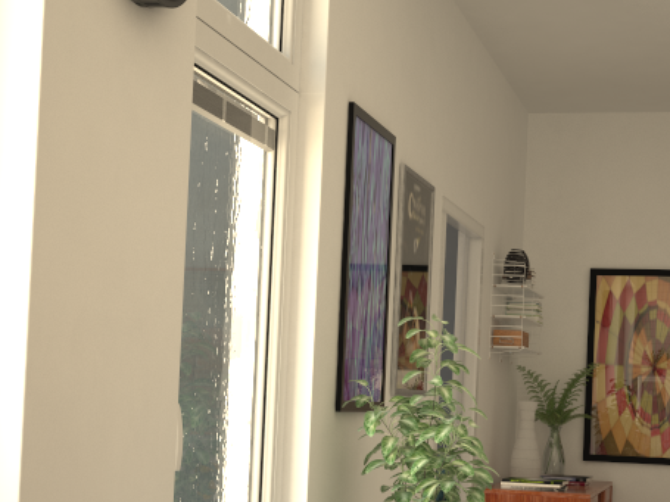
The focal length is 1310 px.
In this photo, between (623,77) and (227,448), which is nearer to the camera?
(227,448)

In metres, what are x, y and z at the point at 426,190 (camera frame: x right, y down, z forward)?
(0.37, -0.24, 5.27)

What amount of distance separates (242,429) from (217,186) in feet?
2.30

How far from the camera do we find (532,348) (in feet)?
25.2

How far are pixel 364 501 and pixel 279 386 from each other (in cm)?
81

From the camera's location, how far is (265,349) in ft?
12.8

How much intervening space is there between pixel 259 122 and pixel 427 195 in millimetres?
1582

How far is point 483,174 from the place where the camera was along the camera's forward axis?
6533mm

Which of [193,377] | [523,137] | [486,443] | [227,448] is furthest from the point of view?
[523,137]

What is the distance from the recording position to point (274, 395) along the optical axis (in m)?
3.89

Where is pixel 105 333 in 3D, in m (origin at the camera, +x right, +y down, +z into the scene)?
(-0.46, 0.17, 2.66)

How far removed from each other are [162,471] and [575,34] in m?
3.90

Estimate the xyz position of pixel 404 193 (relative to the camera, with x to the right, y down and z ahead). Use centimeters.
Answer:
(26, -21, 491)

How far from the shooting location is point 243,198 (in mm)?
3720

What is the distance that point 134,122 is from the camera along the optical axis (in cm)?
279

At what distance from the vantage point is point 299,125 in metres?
4.05

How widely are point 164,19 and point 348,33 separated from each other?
1.41 meters

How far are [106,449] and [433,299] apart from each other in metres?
2.98

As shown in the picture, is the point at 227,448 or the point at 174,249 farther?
the point at 227,448

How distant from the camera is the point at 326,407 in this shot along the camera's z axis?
4.08m

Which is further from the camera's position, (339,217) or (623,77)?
(623,77)

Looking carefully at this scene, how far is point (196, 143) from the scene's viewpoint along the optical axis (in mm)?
3403

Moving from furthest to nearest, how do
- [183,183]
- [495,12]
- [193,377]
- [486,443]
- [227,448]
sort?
[486,443]
[495,12]
[227,448]
[193,377]
[183,183]
